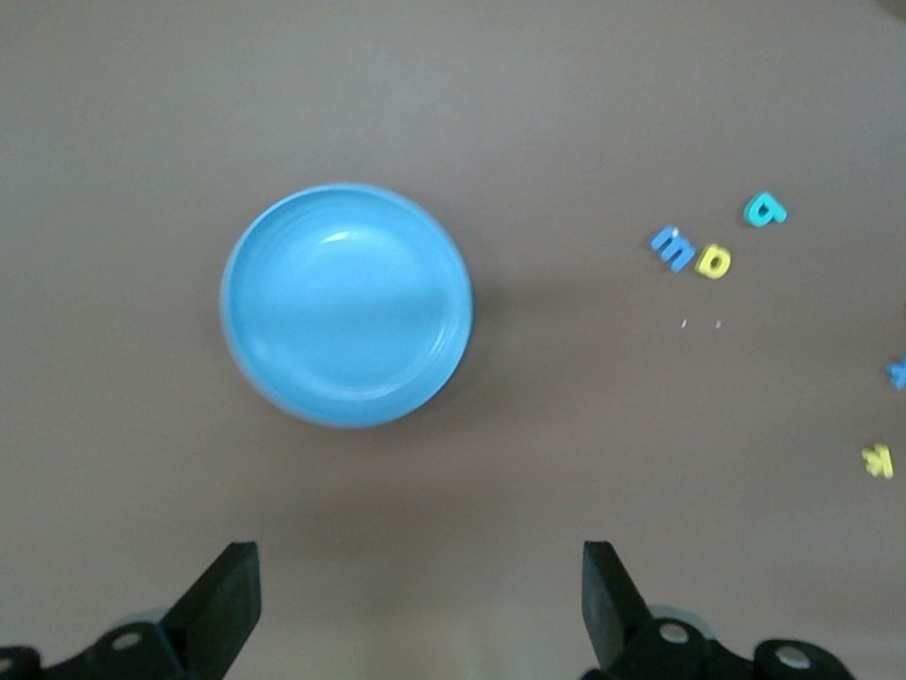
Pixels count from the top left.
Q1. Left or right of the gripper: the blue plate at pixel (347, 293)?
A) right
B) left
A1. B) left

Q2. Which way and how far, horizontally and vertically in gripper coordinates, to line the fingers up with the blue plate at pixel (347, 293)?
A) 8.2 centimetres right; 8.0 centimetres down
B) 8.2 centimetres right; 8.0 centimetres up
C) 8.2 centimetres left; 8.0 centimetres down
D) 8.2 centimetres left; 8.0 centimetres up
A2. D) 8.2 centimetres left; 8.0 centimetres up

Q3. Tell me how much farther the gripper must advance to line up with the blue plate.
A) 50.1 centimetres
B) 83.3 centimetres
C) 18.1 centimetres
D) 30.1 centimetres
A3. D) 30.1 centimetres

